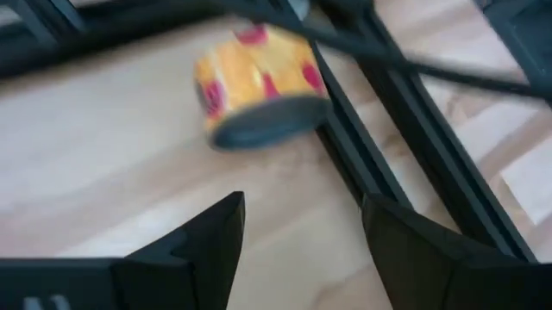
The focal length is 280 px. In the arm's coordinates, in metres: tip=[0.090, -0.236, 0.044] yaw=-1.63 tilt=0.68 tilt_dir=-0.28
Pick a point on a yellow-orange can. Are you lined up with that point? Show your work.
Yellow-orange can: at (263, 93)
Spot straight below the gripper: (279, 216)
Offset right in the image: about -0.019 m
Offset up in the image: about 0.040 m
Image right, in the arm's axes = (cos(yaw), sin(yaw)) = (cos(-1.63), sin(-1.63)) = (-0.059, -0.998)
Image up, in the arm's axes = (-sin(yaw), cos(yaw)) = (0.998, -0.059)
Move = offset right * image right + offset up * image up = -0.019 * (-0.059, -0.998) + 0.040 * (0.998, -0.059) = (0.041, 0.017) m
Target = tip + move = (0.090, -0.236) + (0.041, 0.017) = (0.131, -0.219) m
Distance to move = sqrt(0.041^2 + 0.017^2) = 0.044 m
Lined up (within 0.02 m)? 0.044 >= 0.02, so no
